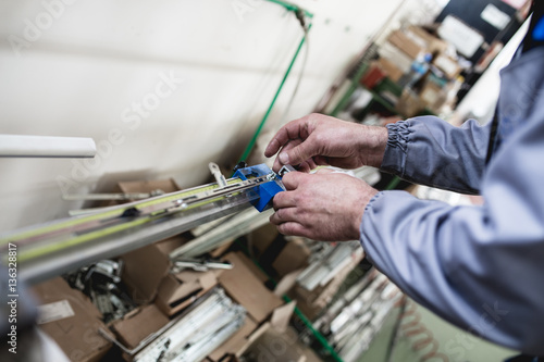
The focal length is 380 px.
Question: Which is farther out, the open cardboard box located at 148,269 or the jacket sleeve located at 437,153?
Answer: open cardboard box

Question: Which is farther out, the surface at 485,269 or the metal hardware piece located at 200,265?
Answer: metal hardware piece located at 200,265

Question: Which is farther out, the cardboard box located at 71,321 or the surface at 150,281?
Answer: surface at 150,281

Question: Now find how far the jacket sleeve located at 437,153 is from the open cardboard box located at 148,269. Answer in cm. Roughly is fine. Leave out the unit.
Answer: 88

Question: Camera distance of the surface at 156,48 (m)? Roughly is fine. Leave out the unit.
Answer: 0.96

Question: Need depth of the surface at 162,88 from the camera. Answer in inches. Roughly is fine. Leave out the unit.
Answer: 42

